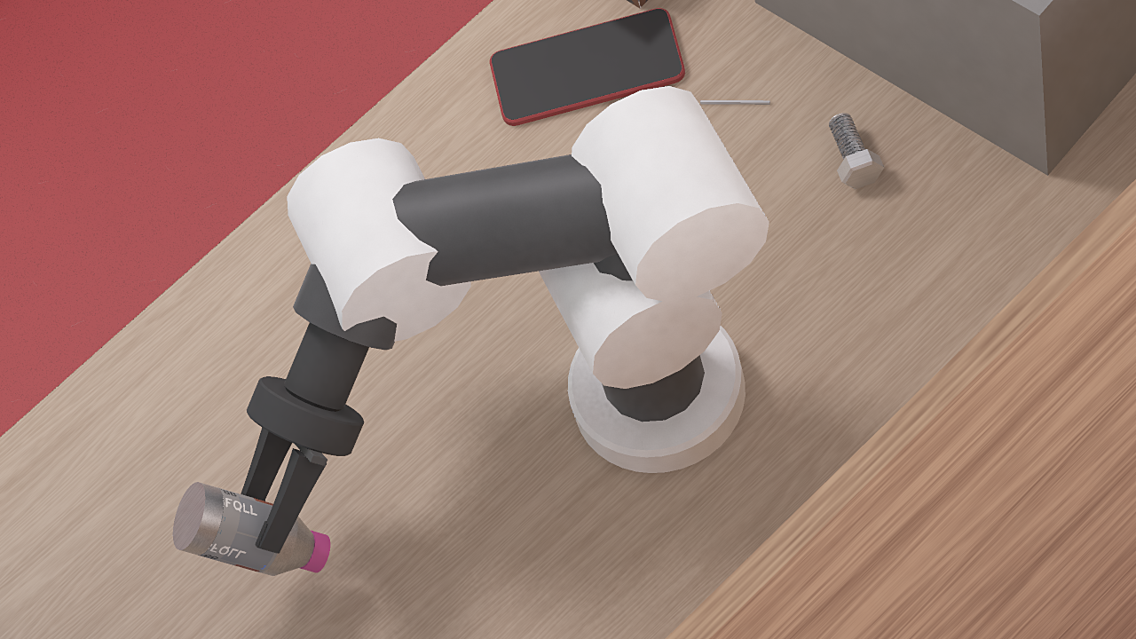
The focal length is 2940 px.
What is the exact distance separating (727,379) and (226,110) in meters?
1.26

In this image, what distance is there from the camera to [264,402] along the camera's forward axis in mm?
2161

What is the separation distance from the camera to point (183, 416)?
2.36 m

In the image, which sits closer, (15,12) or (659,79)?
(659,79)

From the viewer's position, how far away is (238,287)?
241.3cm

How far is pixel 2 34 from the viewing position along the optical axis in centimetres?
347.6

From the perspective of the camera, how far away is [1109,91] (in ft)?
7.69

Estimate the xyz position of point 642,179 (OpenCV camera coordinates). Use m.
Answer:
(0.051, -0.096, 2.028)

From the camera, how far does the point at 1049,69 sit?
2219mm

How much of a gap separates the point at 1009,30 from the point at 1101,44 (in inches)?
4.56

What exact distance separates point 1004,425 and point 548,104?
64.8 cm

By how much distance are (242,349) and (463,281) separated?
1.025ft

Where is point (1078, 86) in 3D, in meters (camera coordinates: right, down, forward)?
(0.396, -0.181, 2.285)

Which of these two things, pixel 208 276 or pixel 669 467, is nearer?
pixel 669 467

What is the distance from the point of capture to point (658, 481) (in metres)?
2.26

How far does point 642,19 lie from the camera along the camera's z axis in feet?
8.10

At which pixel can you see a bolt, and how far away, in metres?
(854, 153), 2.339 metres

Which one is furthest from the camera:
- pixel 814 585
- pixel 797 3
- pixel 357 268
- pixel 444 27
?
pixel 444 27
